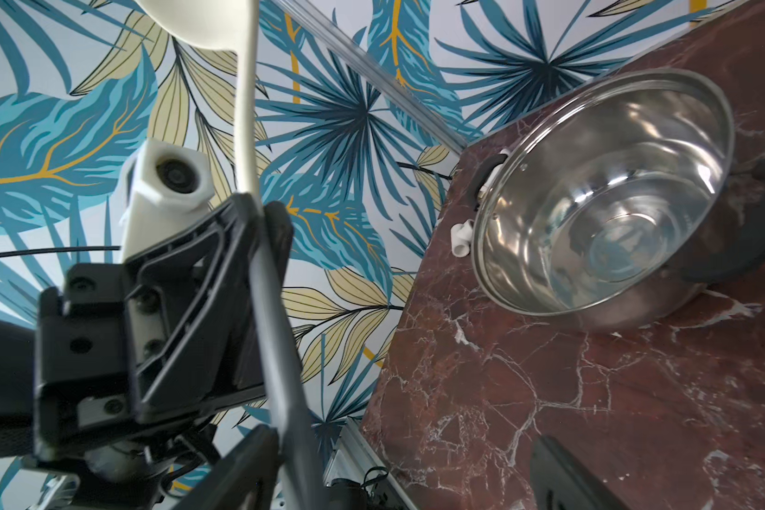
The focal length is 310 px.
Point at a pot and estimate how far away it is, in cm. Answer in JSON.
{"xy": [613, 223], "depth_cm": 39.8}
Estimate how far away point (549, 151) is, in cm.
41.4
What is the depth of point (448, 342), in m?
0.57
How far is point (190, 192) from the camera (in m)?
0.18
